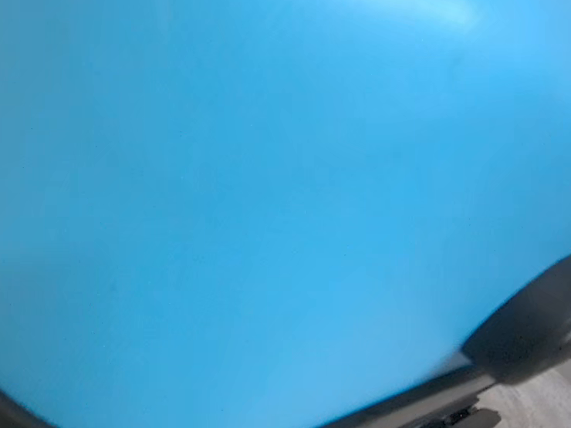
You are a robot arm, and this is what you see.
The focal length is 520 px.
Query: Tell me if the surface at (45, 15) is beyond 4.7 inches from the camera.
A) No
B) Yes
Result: A
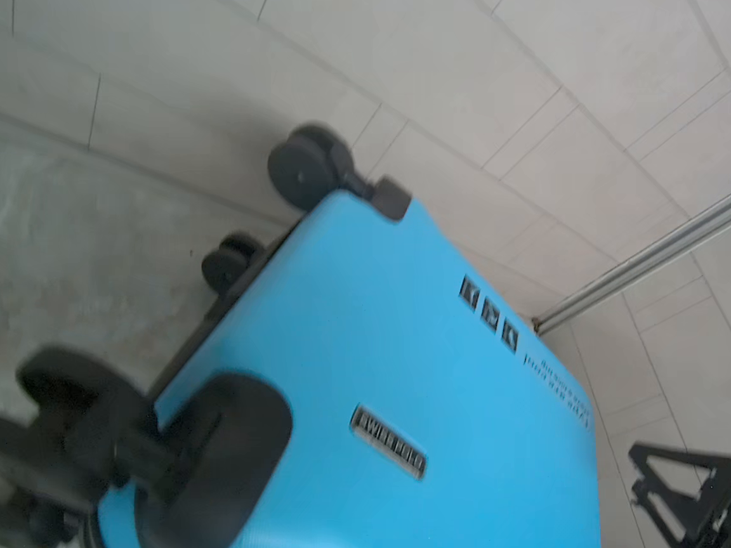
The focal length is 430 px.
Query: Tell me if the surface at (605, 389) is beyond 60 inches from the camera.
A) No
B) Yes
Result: A
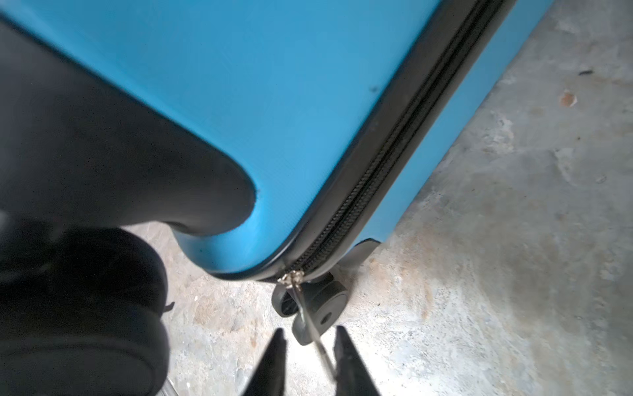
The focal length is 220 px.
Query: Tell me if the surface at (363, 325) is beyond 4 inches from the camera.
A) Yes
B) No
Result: A
